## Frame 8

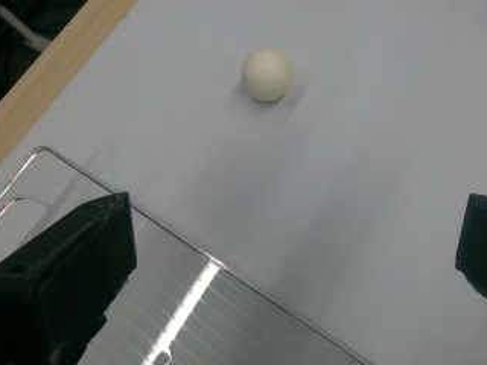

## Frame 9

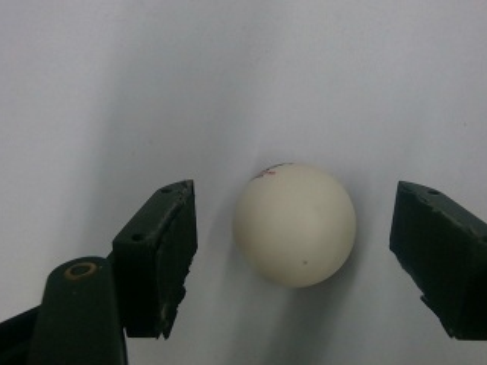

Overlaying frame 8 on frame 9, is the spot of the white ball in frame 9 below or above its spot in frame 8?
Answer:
below
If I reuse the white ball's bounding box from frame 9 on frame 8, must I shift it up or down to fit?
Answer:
up
